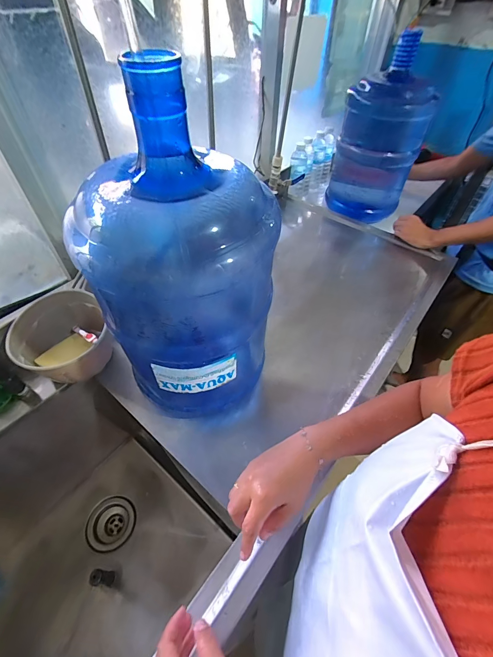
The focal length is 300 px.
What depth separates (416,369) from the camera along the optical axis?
1.206m

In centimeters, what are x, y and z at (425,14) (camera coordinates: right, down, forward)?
(69.1, -121.2, 116.6)

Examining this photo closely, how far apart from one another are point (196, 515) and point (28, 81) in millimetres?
946

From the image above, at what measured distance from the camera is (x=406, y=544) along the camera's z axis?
0.737 feet

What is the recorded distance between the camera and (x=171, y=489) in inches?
31.24

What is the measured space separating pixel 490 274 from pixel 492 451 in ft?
2.966

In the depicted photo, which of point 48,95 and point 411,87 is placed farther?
point 411,87

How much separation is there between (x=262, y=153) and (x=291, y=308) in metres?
0.557

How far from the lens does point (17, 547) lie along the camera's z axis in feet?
2.322

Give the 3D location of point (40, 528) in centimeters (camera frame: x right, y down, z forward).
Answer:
(-50.6, 49.2, 74.4)

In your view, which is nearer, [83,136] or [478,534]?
[478,534]

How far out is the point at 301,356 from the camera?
66.9 centimetres

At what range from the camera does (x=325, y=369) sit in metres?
0.648

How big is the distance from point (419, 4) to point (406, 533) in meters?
1.774

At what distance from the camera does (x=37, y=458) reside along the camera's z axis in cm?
76.5

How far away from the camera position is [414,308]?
0.744 meters

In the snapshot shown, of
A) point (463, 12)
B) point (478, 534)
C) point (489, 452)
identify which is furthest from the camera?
point (463, 12)

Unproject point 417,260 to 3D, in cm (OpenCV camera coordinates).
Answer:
(50.3, -20.0, 89.1)

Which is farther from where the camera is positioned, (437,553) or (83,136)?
(83,136)

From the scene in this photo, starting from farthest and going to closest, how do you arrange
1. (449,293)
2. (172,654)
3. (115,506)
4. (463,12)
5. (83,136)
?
(463,12) > (449,293) > (115,506) > (83,136) > (172,654)

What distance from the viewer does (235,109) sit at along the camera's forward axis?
0.825 metres

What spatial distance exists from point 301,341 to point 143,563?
2.109ft

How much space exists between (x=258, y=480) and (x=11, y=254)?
0.670 meters
